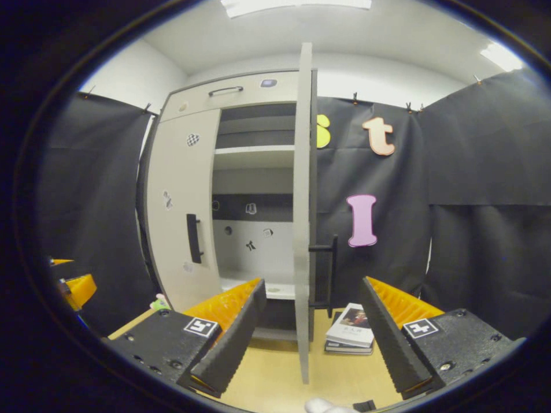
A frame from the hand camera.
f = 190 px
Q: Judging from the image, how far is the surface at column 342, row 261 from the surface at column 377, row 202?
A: The Euclidean distance from the surface at column 342, row 261 to the surface at column 377, row 202 measures 42.4 centimeters.
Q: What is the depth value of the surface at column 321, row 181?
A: The camera is separated from the surface at column 321, row 181 by 94.7 centimeters.
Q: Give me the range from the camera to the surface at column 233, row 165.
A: The distance between the lens and the surface at column 233, row 165 is 63.4 centimeters.
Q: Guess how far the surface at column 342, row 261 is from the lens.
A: The camera sees the surface at column 342, row 261 at a depth of 93.6 centimeters.
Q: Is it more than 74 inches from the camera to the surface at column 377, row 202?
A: no
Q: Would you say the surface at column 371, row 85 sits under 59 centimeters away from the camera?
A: no
